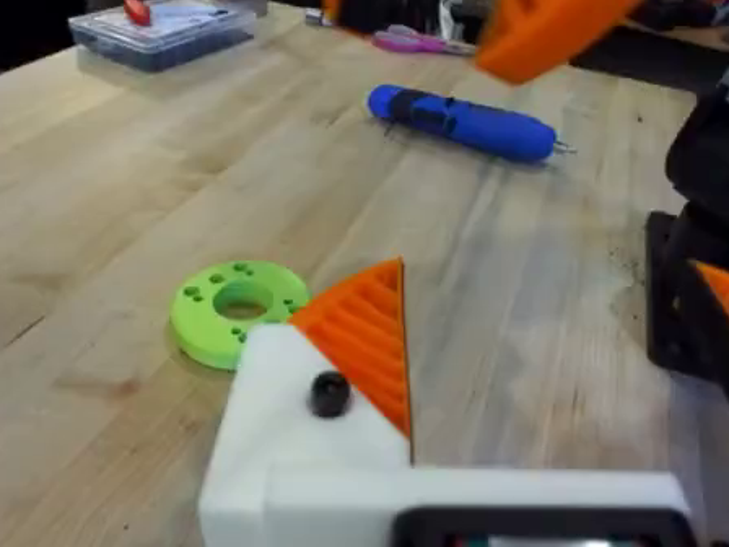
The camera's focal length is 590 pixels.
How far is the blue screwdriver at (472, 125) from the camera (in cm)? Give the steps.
Physical span: about 20.8 cm
Endpoints: (367, 99), (554, 146)
Apparent span = sqrt((554 - 367)^2 + (146 - 99)^2) = 193 px
Distance from the camera = focal length * physical span / apparent span = 590 * 20.8 / 193 = 63.6 cm
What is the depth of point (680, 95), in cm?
83.6
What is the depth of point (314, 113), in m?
0.661
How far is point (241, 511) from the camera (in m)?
0.110
